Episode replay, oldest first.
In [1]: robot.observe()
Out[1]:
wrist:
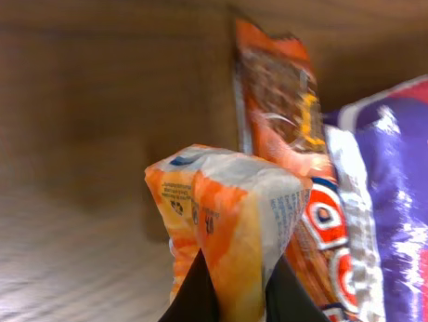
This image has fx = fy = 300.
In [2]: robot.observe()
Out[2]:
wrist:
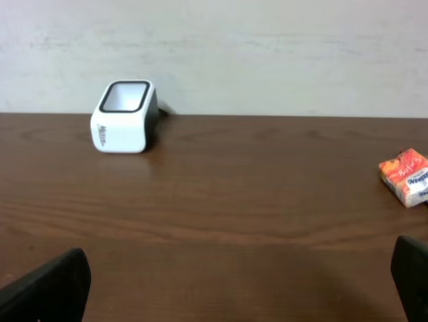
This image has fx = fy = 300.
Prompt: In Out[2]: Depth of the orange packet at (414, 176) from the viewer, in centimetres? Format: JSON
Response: {"value_cm": 34.7}

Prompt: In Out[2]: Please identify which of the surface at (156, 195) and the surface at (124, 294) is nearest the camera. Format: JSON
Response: {"value": "surface at (124, 294)"}

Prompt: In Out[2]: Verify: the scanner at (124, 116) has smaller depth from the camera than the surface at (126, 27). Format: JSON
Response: {"value": true}

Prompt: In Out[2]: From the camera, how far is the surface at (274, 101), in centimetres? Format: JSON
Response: {"value_cm": 58.7}

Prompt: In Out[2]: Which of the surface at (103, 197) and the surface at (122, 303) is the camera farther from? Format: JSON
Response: {"value": "surface at (103, 197)"}

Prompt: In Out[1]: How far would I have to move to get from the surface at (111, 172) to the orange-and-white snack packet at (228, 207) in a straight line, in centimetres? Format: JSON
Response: {"value_cm": 7.8}

